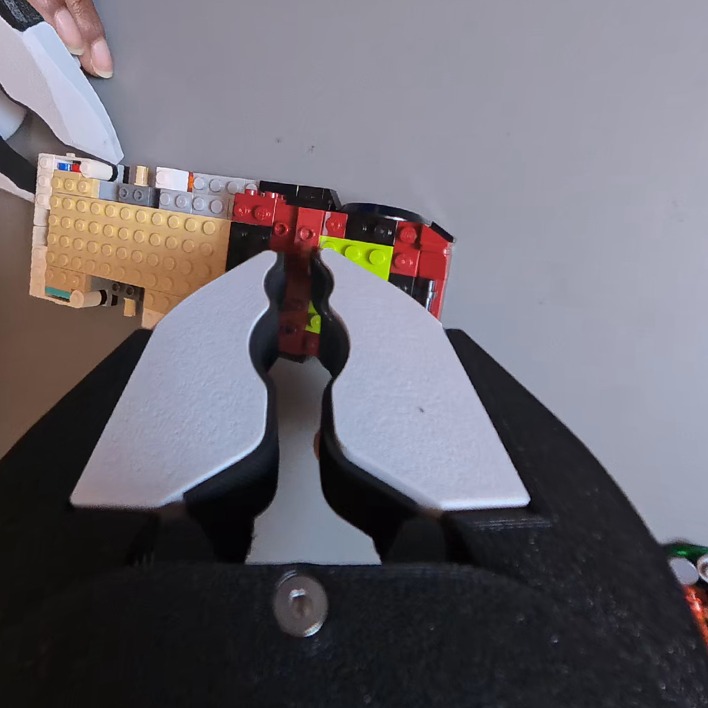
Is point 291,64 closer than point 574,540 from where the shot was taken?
No

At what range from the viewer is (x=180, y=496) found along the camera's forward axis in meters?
0.07

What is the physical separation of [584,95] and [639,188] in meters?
0.03

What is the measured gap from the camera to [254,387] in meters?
0.08

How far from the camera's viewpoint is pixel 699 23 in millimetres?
124

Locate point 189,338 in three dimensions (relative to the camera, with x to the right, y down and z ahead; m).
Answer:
(-0.034, -0.004, 0.090)

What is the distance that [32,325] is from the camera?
221mm

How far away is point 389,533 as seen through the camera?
76 millimetres

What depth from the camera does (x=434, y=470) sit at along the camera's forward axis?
0.240 feet

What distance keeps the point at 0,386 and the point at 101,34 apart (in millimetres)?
192

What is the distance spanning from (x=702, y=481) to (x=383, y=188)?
0.13m

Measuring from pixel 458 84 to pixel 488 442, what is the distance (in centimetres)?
12.1

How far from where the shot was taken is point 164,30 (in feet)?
0.54

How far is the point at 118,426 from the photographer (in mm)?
73

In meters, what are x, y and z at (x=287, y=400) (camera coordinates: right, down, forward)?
(-0.028, 0.017, 0.186)

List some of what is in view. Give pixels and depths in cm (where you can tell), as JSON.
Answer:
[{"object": "lime green plate", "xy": [363, 254]}, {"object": "grey table", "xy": [580, 94], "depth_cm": 13.5}, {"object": "narrow dark red strip", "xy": [295, 300]}, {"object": "brick model", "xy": [133, 241], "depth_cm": 16.8}]
